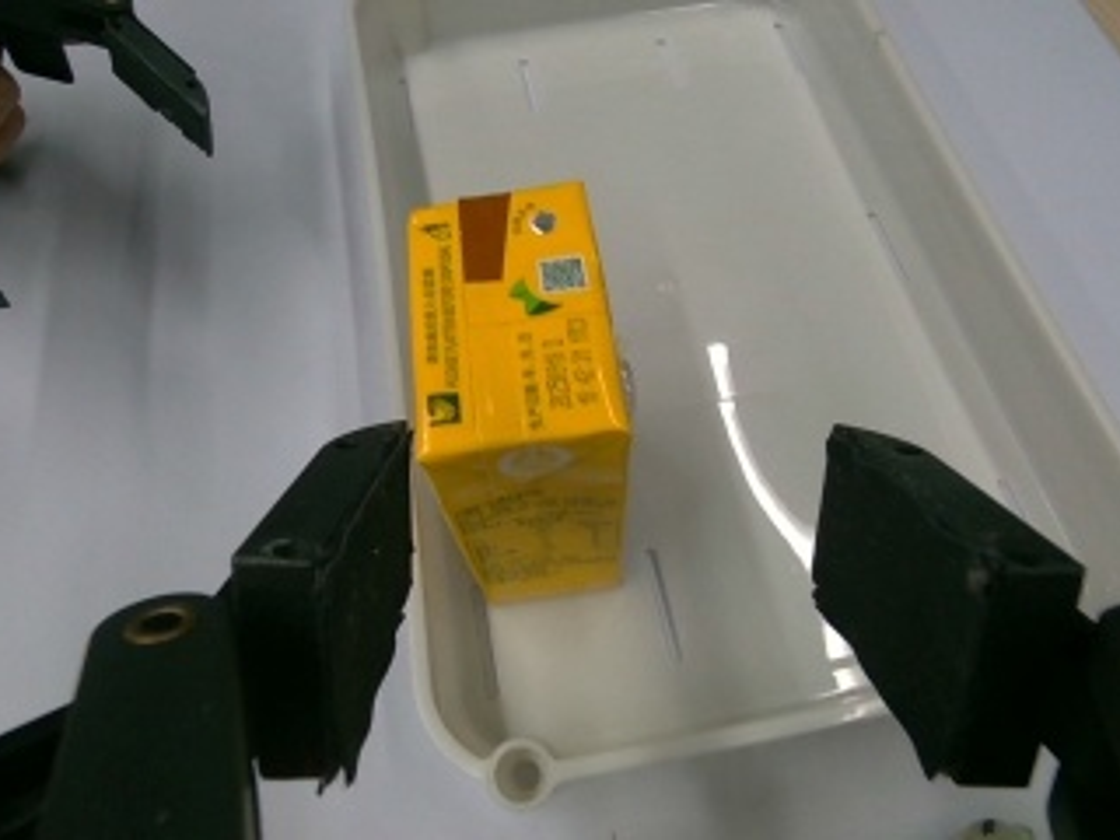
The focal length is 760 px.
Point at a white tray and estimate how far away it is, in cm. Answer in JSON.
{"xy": [824, 299], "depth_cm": 28.7}
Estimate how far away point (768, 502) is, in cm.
24.9
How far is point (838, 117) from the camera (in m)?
0.327
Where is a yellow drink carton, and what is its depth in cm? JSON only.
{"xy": [519, 393], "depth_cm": 14.7}
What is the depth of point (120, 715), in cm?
5.6
